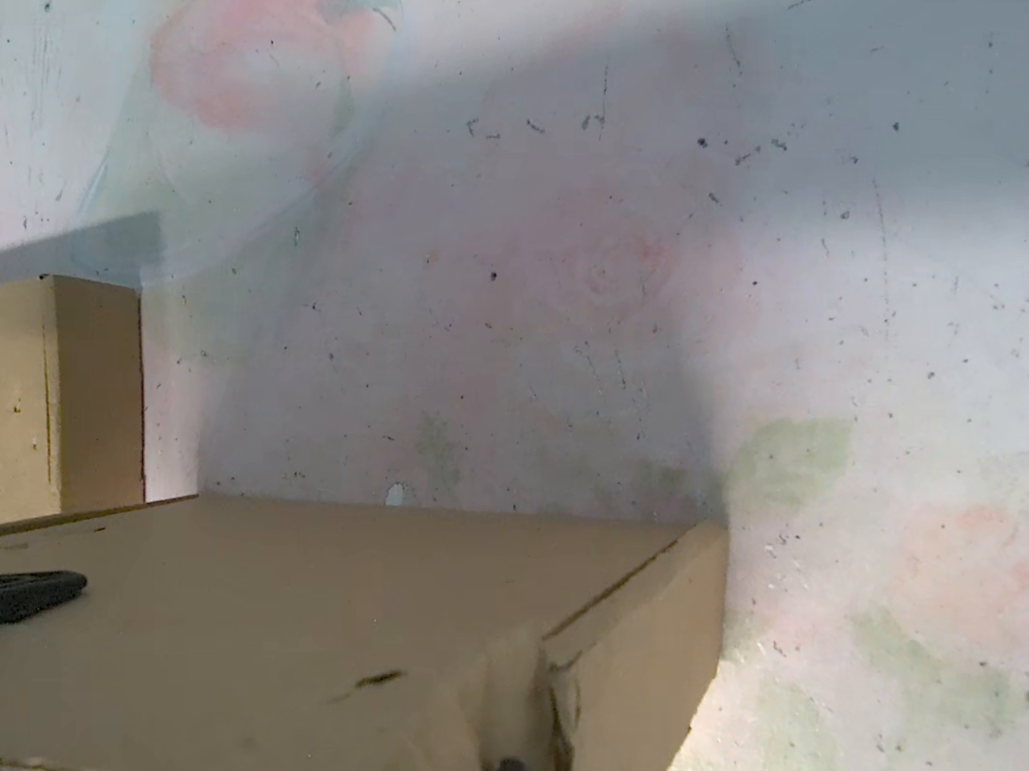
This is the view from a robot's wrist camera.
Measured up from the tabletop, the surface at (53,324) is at 5 cm.
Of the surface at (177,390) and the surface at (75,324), the surface at (75,324) is higher.
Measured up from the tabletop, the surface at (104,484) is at 3 cm.
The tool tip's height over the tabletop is 18 cm.
